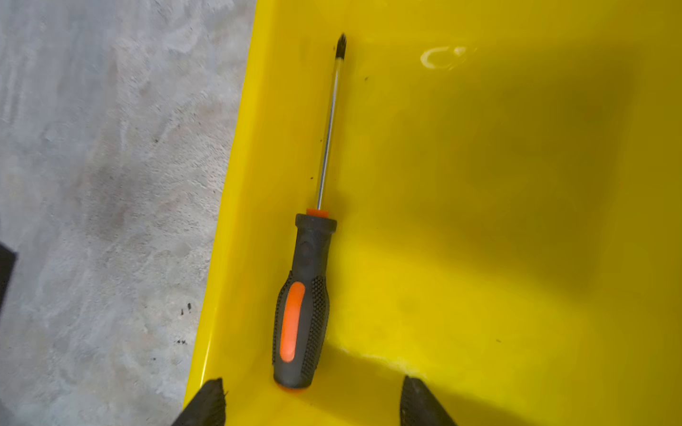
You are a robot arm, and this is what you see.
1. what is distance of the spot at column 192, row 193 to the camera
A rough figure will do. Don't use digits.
twenty-five centimetres
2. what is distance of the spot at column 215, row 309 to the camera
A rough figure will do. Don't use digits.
sixteen centimetres
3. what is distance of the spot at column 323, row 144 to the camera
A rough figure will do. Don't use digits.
twenty centimetres
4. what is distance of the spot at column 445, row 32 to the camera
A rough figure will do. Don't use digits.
seventeen centimetres
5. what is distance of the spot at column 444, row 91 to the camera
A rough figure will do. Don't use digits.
eighteen centimetres
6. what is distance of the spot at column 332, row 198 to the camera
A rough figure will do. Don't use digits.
twenty centimetres
